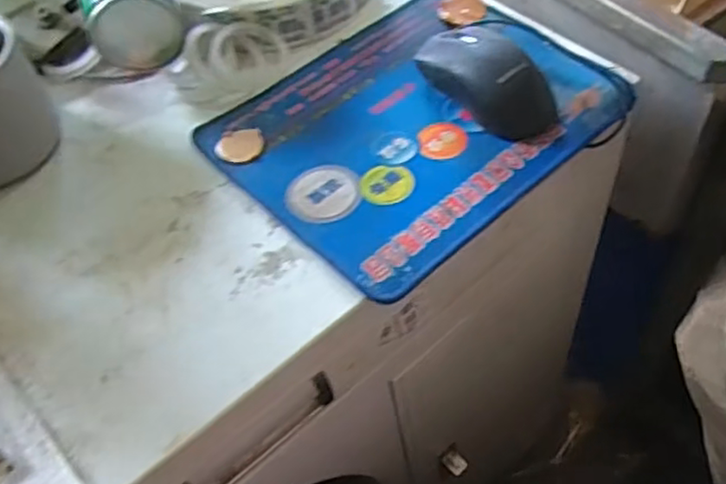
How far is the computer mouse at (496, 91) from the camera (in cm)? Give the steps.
Opposite edges: (436, 34), (551, 131)
Physical span: about 10.7 cm
Apparent span = sqrt((551 - 436)^2 + (131 - 34)^2) = 150 px
Focal length: about 660 px
Distance from the camera = focal length * physical span / apparent span = 660 * 10.7 / 150 = 47.1 cm
